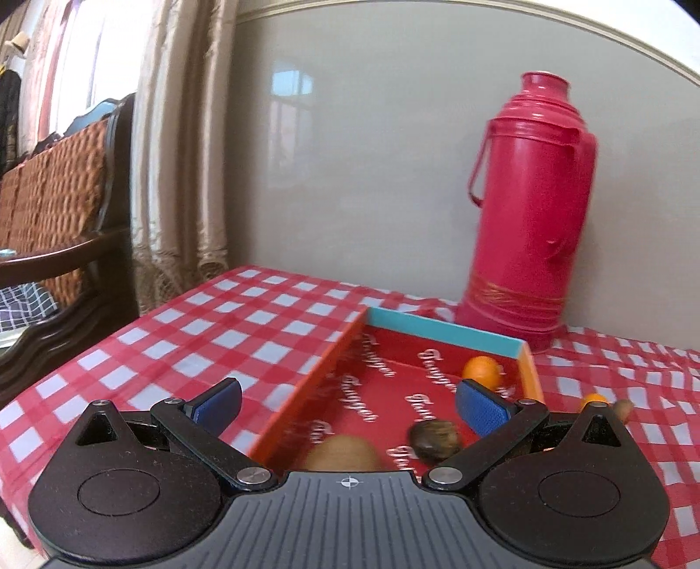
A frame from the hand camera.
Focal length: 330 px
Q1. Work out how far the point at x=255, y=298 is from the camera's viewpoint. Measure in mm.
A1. 466

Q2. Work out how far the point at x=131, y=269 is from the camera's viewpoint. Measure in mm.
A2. 609

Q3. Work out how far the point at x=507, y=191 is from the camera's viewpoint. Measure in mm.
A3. 339

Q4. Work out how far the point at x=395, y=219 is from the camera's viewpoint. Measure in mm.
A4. 536

